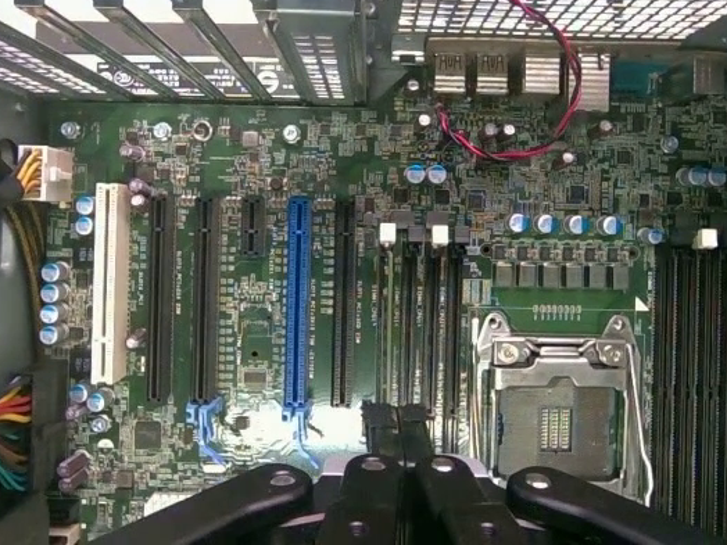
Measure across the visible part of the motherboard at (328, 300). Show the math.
True size ≈ 27.1 cm
Opposite edges: (54, 312), (666, 287)
Size in pixels = sqrt((666 - 54)^2 + (312 - 287)^2) = 613 px
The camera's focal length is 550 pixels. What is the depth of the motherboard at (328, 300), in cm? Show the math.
Depth = focal length * true size / size in pixels = 550 * 27.1 / 613 = 24.3 cm
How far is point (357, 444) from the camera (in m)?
0.242
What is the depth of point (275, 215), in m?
0.246
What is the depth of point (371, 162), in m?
0.246
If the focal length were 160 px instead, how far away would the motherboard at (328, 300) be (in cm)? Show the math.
Depth = focal length * true size / size in pixels = 160 * 27.1 / 613 = 7.1 cm
